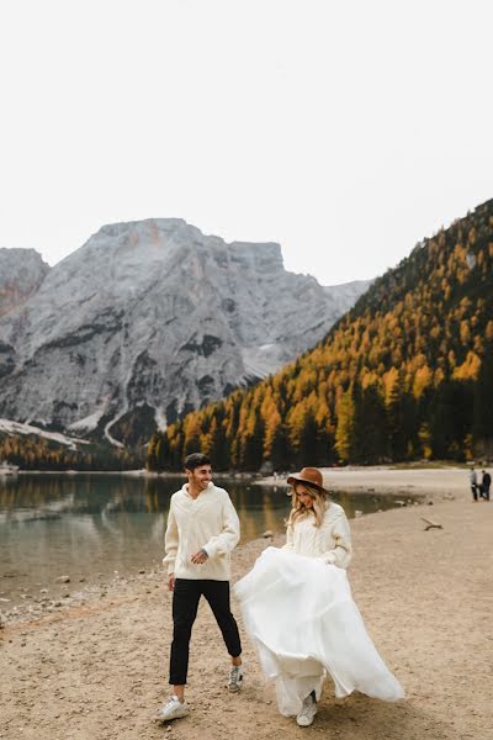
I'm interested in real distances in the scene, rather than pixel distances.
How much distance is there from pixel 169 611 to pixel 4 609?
587 centimetres

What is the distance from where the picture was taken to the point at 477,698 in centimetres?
704

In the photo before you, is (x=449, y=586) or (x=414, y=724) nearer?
(x=414, y=724)

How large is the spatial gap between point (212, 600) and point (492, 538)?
17.7 meters

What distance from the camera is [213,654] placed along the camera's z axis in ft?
30.9

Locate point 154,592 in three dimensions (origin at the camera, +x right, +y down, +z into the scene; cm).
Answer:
(-255, 618, 1578)

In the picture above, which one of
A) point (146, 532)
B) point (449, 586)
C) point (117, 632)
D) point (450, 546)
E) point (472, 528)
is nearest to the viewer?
point (117, 632)

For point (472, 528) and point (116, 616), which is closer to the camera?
point (116, 616)

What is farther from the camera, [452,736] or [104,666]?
[104,666]

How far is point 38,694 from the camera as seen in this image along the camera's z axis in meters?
7.95

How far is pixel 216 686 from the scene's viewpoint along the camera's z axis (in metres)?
7.84

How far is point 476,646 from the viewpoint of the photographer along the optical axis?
9.15 metres

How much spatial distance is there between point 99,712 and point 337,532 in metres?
3.84

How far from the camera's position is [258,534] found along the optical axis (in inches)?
1236

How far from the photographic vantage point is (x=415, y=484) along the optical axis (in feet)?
209

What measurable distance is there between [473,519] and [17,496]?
2560 inches

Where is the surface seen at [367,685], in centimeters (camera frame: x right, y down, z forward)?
(125, 324, 584)

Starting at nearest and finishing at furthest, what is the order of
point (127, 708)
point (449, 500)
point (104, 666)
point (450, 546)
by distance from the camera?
point (127, 708) < point (104, 666) < point (450, 546) < point (449, 500)

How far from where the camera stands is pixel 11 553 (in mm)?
27453

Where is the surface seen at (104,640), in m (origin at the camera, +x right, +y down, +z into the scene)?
(-2.71, 5.15, 10.80)

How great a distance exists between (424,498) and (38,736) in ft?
148

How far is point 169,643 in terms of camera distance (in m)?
10.3

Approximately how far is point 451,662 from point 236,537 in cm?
410
